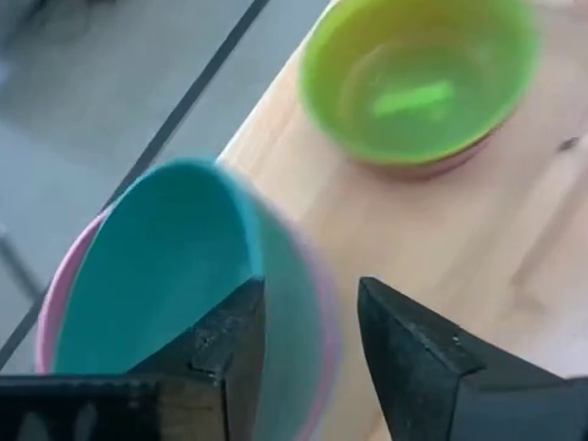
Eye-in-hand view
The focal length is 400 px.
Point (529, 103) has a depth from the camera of 24.2 centimetres.
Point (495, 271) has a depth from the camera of 36.2 centimetres.
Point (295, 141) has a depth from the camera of 29.1 centimetres.
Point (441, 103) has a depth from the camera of 24.3 centimetres.
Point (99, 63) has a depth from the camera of 202.2 centimetres.
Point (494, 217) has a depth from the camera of 23.3 centimetres.
